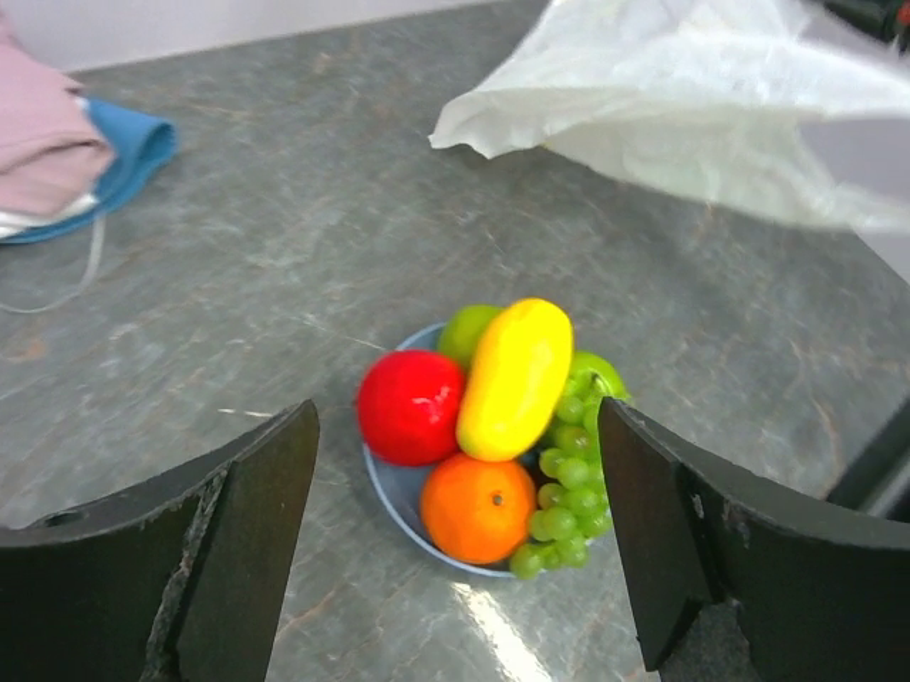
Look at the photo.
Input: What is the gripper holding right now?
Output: Nothing, as far as can be seen.
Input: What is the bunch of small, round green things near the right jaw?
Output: It looks like a bunch of green grapes, possibly artificial.
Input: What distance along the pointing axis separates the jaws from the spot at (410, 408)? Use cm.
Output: 11.1 centimetres
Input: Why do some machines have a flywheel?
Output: A flywheel stores rotational energy and helps keep the machine's speed steady.
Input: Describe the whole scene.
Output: A blue bowl of colourful fruit, which may be artificial, sits on a dark grey, marbled surface between two black gripper jaws. Folded pink and blue cloths lie at the upper left, and a sheet of thin white material hangs across the upper right.
